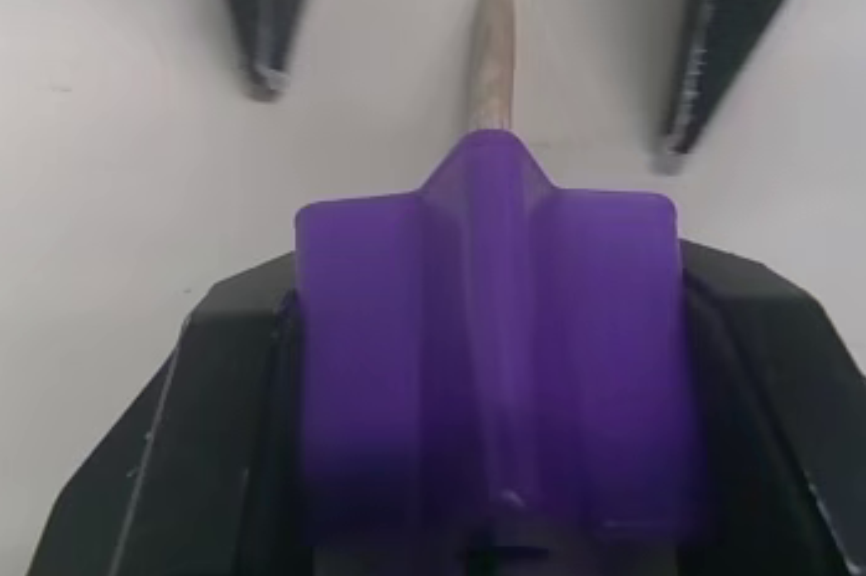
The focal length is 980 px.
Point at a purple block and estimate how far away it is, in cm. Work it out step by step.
Location: (497, 398)
Opposite edges: (303, 363), (685, 352)
Size in pixels = sqrt((685 - 303)^2 + (363 - 352)^2) = 382 px
True size ≈ 2.9 cm
Distance = focal length * true size / size in pixels = 980 * 2.9 / 382 = 7.4 cm
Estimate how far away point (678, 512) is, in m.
0.07
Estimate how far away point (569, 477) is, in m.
0.07
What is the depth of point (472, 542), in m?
0.07
